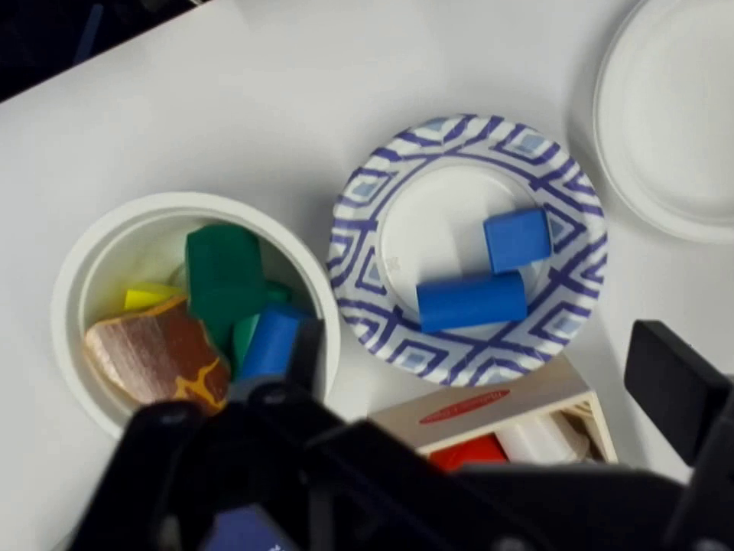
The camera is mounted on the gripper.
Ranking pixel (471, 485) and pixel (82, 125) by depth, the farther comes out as pixel (82, 125).
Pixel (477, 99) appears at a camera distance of 0.321m.
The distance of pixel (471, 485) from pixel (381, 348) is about 0.238m.
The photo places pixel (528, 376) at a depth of 0.337m.
